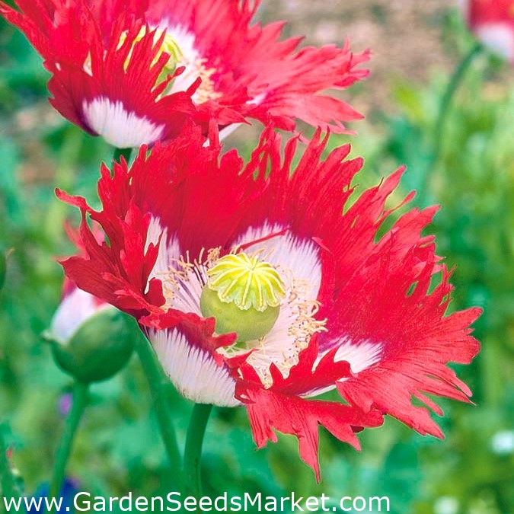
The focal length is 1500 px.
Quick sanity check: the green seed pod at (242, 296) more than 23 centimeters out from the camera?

yes

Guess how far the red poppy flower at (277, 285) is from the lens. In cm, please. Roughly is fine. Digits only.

34

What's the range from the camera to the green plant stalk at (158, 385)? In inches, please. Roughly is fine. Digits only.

13

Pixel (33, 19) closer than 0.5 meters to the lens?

yes

